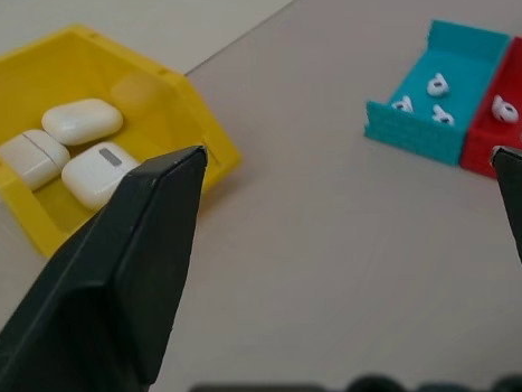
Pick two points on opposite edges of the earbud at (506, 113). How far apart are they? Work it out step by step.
Actual span ~ 2.1 cm
Opposite edges: (493, 104), (516, 120)
Apparent span = sqrt((516 - 493)**2 + (120 - 104)**2) = 28 px
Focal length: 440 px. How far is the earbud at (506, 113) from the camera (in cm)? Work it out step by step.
Depth = focal length * actual span / apparent span = 440 * 2.1 / 28 = 33.0 cm
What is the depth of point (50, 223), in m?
0.209
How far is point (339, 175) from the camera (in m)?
0.304
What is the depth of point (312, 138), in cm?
33.6
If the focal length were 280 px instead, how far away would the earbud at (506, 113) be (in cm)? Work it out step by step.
Depth = focal length * actual span / apparent span = 280 * 2.1 / 28 = 21.0 cm
